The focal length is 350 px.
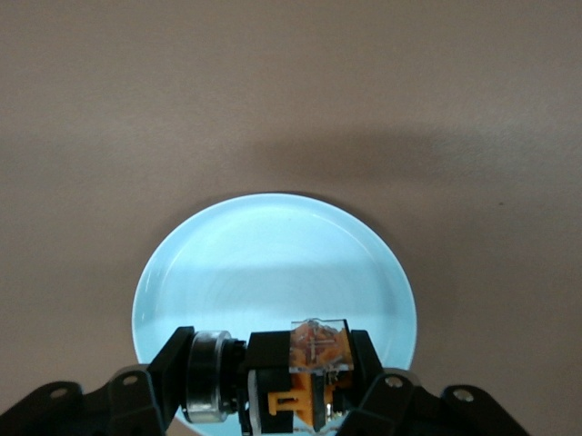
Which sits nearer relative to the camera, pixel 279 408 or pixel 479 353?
pixel 279 408

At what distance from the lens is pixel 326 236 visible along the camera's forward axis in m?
0.227

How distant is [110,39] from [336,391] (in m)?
0.228

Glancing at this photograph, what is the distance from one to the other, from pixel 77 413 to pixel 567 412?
32.4cm

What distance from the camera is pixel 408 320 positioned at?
0.754 ft

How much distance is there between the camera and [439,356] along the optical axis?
0.254 m

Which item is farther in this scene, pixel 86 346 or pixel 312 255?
pixel 86 346

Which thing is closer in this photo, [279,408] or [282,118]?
[279,408]

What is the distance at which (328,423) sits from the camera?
0.421 feet

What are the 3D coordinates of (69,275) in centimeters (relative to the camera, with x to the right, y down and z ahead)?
(-15.5, 3.7, 24.1)

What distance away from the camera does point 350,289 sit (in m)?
0.236

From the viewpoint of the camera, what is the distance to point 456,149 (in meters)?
0.224

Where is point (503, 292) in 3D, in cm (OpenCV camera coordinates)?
(14.6, 5.0, 24.4)

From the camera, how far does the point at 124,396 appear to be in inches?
4.04

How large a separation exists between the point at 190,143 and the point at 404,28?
148 millimetres

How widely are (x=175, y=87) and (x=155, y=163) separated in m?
0.049

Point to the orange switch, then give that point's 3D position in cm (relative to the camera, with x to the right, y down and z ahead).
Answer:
(309, 378), at (0.5, 5.5, 12.3)

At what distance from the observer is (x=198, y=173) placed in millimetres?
227
